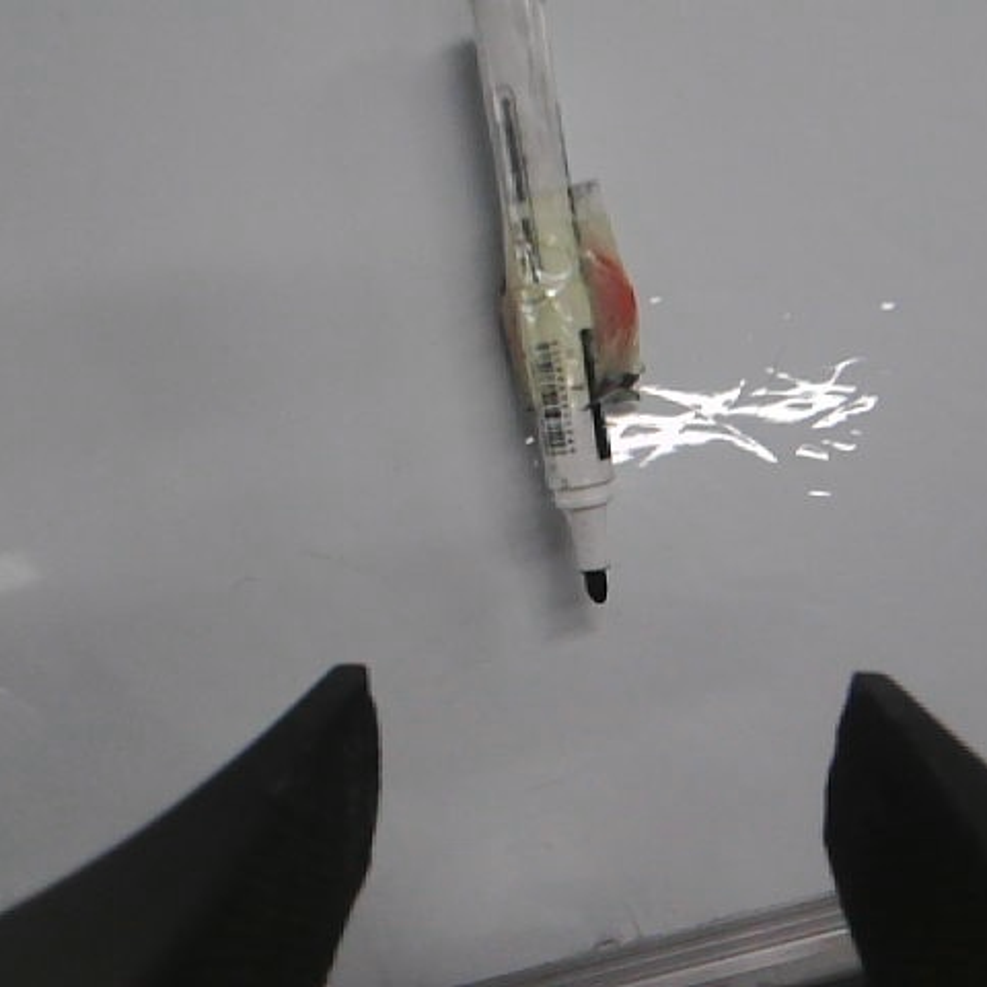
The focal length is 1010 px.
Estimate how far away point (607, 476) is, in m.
0.213
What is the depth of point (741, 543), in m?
0.237
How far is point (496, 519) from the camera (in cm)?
23.1
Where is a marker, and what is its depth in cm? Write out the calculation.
Position in the image: (550, 309)
Opposite edges: (505, 305), (588, 294)
Apparent size = sqrt((588 - 505)^2 + (305 - 294)^2) = 84 px
Real size: about 1.8 cm
Depth = focal length * real size / apparent size = 1010 * 1.8 / 84 = 21.6 cm
